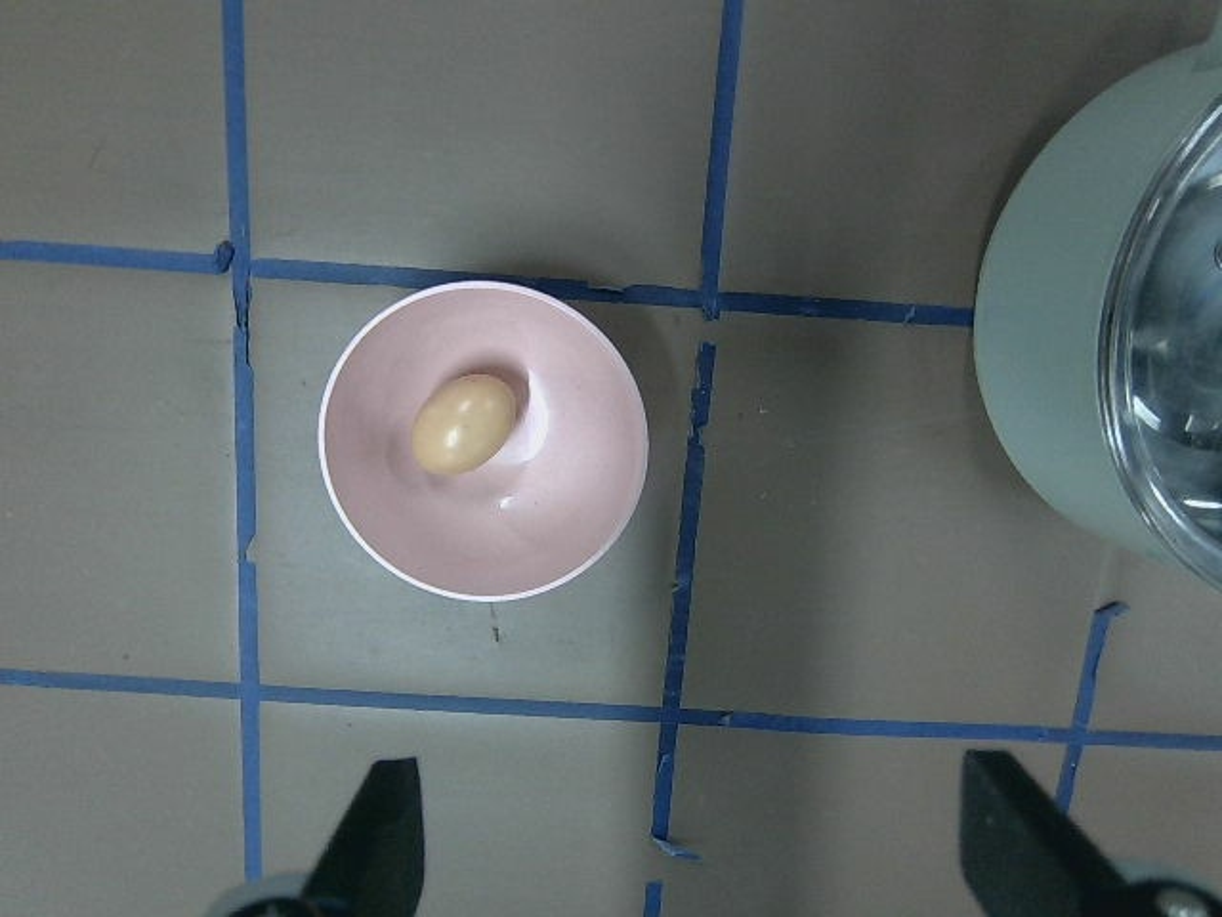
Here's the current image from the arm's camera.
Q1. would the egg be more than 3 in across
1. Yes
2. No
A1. 2

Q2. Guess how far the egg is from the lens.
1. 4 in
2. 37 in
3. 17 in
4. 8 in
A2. 3

